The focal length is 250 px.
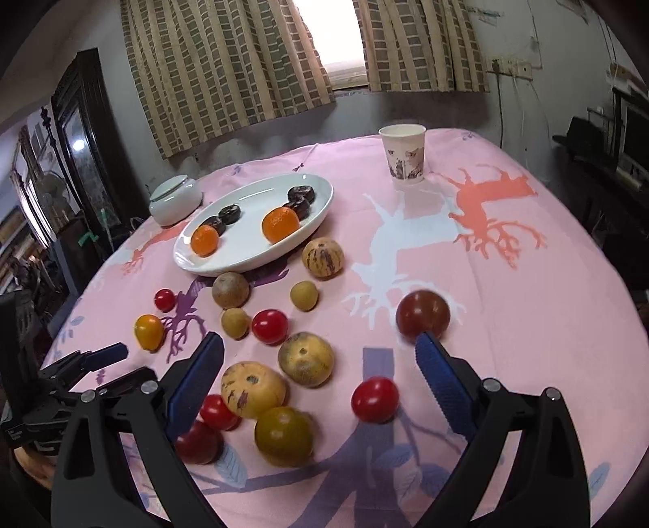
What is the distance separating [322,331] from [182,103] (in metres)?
1.215

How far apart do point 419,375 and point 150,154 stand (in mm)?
1626

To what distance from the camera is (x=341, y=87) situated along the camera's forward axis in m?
0.825

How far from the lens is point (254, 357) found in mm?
202

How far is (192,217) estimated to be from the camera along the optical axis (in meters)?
0.487

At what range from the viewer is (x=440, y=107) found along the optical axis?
2.604 ft

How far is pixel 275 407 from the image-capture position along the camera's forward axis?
0.136 m

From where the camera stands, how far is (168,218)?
487 millimetres

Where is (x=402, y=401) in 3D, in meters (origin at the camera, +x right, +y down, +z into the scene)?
(0.055, 0.093, 0.146)

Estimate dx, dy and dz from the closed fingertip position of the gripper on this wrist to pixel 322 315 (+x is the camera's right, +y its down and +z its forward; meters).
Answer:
(0.000, 0.009, 0.091)

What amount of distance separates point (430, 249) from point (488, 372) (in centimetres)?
13.8

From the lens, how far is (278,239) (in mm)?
291

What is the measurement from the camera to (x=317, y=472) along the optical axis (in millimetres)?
120

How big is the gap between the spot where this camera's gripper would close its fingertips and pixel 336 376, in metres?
0.065

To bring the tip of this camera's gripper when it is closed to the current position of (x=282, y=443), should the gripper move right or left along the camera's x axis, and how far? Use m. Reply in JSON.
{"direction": "left", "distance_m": 0.024}

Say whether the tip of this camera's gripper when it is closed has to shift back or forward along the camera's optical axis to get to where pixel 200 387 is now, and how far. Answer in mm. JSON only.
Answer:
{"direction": "back", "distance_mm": 50}

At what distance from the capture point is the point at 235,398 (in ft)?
0.454

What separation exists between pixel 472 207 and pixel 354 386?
246 millimetres

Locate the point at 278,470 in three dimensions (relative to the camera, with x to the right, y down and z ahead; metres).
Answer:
(-0.029, 0.139, 0.125)

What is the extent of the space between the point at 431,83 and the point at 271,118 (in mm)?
590

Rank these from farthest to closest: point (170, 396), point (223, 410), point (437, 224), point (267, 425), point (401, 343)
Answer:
point (437, 224), point (401, 343), point (223, 410), point (267, 425), point (170, 396)

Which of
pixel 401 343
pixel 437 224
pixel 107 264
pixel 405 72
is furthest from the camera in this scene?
pixel 405 72

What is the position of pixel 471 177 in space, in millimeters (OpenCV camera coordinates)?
(228, -133, 313)

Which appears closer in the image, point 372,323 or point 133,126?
point 372,323

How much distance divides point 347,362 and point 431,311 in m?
0.074

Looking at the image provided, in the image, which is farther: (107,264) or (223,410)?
(107,264)

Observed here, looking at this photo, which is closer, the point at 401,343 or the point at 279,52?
the point at 401,343
